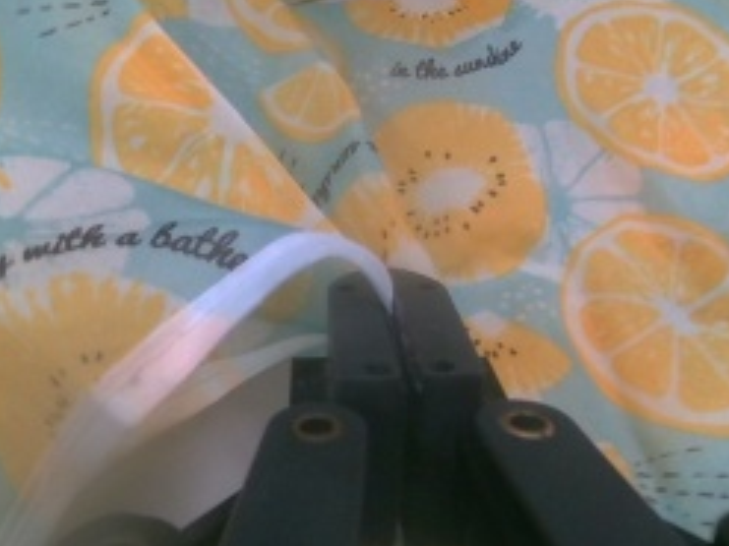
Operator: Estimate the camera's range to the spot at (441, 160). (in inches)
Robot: Approx. 6.4 in
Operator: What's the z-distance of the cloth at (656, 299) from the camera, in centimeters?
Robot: Approx. 13.9 cm
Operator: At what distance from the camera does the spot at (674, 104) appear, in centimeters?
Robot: Approx. 17.4 cm
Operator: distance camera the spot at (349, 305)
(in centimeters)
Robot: Approx. 9.8 cm
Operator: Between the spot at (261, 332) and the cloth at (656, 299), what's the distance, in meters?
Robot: Approx. 0.084 m
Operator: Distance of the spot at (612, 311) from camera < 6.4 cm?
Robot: Nope
